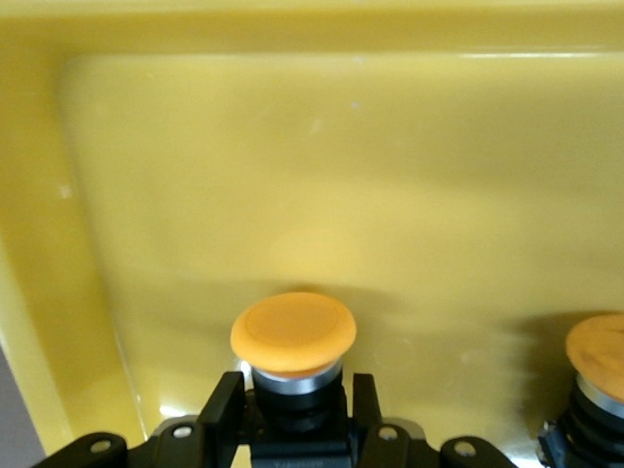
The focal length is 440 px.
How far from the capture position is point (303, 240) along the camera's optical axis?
157 millimetres

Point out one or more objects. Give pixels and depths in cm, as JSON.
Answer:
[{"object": "yellow-capped button", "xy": [295, 340], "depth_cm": 13.2}, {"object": "yellow tray", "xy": [33, 340], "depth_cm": 15.4}]

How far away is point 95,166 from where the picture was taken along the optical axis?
15.5 cm

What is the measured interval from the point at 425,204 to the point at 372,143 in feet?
0.090

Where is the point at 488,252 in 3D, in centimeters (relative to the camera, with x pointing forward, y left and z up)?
(15.0, -6.2, -0.7)

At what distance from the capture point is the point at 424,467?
0.107 meters

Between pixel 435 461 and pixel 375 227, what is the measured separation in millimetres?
75

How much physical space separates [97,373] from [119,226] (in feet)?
0.209

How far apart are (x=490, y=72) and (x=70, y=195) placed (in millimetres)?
145

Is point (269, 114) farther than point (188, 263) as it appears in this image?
No

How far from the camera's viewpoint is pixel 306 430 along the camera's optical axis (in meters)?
0.138

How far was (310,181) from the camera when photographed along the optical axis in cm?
14.8

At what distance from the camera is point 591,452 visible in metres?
0.146

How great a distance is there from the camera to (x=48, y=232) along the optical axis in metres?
0.152

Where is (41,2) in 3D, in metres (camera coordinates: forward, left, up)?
(0.113, 0.068, 0.058)

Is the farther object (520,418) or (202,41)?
(520,418)

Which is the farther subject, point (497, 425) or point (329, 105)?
point (497, 425)

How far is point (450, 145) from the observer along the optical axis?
0.450ft
